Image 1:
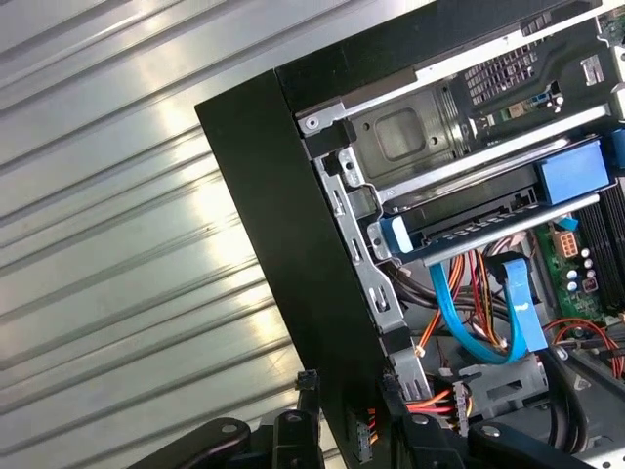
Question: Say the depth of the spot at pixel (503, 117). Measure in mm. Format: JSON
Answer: {"estimate_mm": 265}

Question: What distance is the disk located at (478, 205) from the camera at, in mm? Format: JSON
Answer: {"estimate_mm": 180}

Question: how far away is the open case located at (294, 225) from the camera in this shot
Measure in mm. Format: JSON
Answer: {"estimate_mm": 162}

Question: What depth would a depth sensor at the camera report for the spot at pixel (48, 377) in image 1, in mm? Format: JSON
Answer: {"estimate_mm": 366}

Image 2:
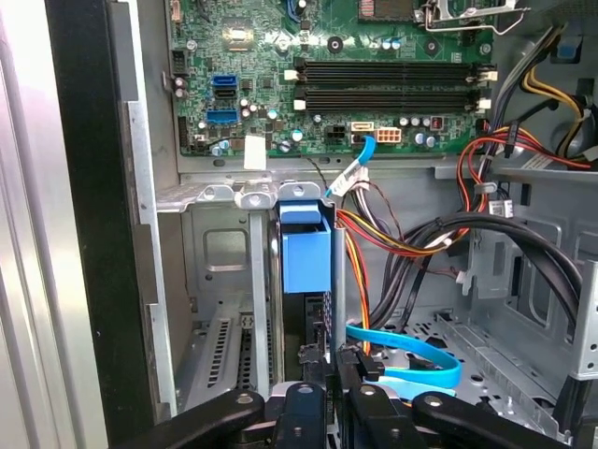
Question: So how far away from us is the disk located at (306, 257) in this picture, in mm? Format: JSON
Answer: {"estimate_mm": 162}

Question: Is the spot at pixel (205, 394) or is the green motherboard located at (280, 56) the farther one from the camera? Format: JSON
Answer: {"estimate": "green motherboard located at (280, 56)"}

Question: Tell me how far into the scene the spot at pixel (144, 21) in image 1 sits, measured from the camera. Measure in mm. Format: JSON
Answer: {"estimate_mm": 319}

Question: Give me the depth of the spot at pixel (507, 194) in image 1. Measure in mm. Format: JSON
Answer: {"estimate_mm": 178}

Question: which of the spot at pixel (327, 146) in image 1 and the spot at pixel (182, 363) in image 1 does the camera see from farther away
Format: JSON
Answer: {"estimate": "spot at pixel (182, 363) in image 1"}

